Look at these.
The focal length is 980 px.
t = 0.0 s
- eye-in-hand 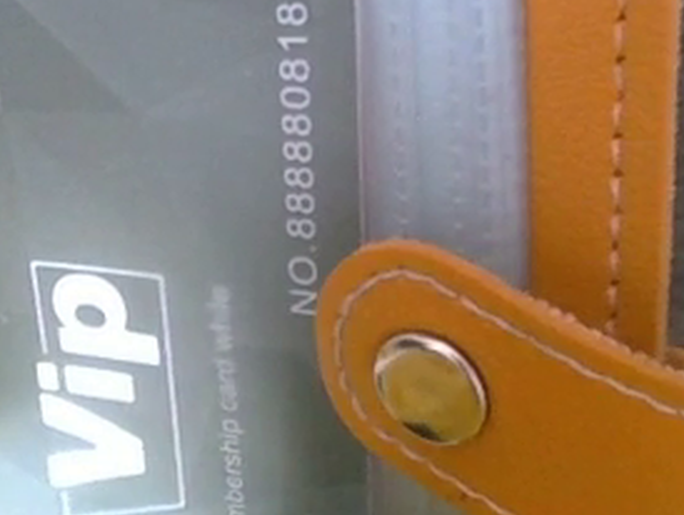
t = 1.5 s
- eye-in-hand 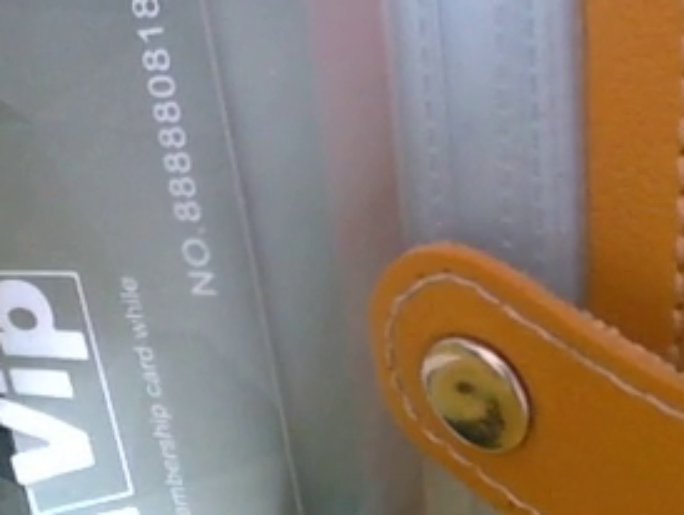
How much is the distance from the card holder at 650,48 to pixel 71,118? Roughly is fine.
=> 5 cm
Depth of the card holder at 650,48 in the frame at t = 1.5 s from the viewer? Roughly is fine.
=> 7 cm
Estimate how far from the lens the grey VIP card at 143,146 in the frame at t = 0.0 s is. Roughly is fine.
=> 9 cm
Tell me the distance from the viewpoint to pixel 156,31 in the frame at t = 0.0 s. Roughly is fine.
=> 8 cm
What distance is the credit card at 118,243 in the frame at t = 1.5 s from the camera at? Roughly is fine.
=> 9 cm
